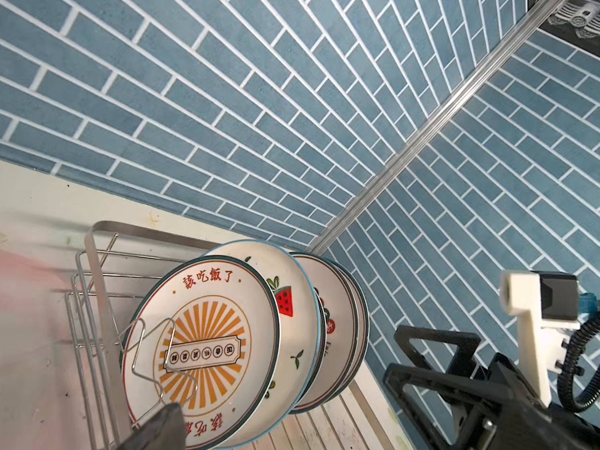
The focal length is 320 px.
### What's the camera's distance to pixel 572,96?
66.4 centimeters

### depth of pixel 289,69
58.9 centimeters

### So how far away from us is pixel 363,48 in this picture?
62.3 centimeters

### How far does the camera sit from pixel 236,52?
53.4 centimeters

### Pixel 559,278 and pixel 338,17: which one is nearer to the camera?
pixel 559,278

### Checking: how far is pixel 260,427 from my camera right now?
31.9 centimeters

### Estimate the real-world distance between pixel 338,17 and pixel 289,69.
11.8 centimeters

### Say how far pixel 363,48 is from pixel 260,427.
61.3 centimeters

